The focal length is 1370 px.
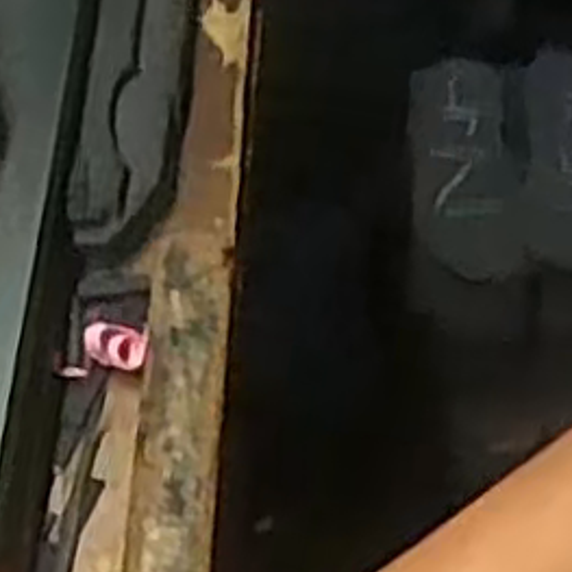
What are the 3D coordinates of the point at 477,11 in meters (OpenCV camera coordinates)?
(0.276, -0.395, 1.956)

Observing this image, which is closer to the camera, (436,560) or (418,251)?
(436,560)

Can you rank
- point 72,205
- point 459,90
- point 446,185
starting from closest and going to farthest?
point 72,205 < point 446,185 < point 459,90

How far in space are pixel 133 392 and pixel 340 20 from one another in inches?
54.22

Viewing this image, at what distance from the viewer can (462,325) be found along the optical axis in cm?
135.8

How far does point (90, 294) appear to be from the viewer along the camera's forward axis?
65.4 cm

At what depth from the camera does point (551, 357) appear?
139.3 cm

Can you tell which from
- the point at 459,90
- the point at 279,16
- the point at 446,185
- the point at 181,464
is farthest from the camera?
the point at 279,16

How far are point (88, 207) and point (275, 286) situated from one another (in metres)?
0.717

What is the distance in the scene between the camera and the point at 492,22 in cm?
200.9

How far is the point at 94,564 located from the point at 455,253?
0.752 m

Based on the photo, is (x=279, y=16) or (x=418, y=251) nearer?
(x=418, y=251)

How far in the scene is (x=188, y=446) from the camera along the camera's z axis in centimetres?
58.6

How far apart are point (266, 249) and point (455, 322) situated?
0.202 meters

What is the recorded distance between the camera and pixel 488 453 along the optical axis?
1515 millimetres

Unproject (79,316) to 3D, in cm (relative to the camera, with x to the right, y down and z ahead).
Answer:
(-9.6, 1.4, 63.9)

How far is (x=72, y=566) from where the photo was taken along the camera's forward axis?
1.939ft

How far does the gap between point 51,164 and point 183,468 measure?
0.541ft

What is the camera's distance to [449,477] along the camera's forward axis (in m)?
1.543

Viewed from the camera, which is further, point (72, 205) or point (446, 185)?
point (446, 185)

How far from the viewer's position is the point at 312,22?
193.2cm

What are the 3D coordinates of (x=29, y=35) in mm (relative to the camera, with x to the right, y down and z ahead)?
(-127, -124, 673)

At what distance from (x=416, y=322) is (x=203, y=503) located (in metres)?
0.800
